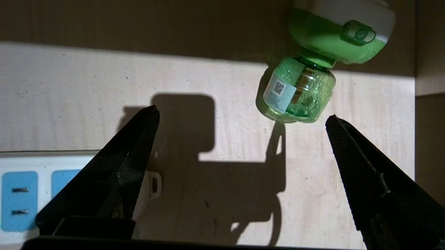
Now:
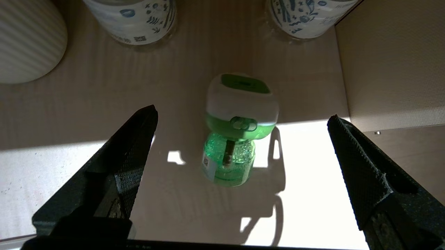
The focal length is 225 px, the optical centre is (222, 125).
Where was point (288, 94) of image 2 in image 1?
hidden
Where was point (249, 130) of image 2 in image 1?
[363, 41]
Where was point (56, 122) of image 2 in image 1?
[93, 20]
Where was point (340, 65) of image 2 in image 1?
[415, 19]
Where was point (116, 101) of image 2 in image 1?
[168, 10]
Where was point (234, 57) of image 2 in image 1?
out of view
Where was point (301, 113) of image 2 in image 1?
[366, 65]
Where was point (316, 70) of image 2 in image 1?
hidden
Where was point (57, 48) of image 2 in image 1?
out of view
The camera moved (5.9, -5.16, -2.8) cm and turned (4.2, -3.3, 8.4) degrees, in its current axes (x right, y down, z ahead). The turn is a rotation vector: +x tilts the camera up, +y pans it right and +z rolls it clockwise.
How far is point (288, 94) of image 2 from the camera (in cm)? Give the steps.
Same point in image 1: hidden, so can't triangulate
Estimated depth ≈ 24.2 cm
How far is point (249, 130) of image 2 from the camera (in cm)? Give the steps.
Same point in image 1: (363, 41)
Lens distortion: small
Corrected for the turn = (363, 41) rotated by (-4.2, 3.3, -8.4) degrees = (364, 36)
Disparity in x = 364 − 249 = 115 px
Pixels from centre = 364 − 222 = 142 px
Depth = (focal length × move right − pixels from centre × move ahead) / disparity = (225 × 5.9 − 142 × (-2.8)) / 115 = (1327.5 − (-397.6)) / 115 = 1725.1 / 115 = 15.0 cm
